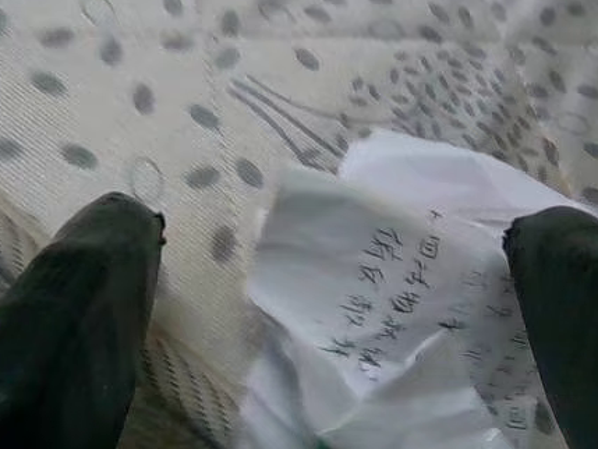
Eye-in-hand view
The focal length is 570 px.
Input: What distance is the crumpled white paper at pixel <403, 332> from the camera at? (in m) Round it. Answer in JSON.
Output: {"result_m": 0.10}
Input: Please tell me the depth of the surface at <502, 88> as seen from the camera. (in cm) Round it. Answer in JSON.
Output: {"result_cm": 17}
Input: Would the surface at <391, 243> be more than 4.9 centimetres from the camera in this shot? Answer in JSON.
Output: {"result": true}
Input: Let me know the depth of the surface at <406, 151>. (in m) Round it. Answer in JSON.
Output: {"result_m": 0.13}
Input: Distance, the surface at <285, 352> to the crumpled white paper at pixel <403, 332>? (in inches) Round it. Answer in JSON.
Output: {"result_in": 1}
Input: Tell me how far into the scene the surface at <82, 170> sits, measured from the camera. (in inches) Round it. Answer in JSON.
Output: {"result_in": 5}
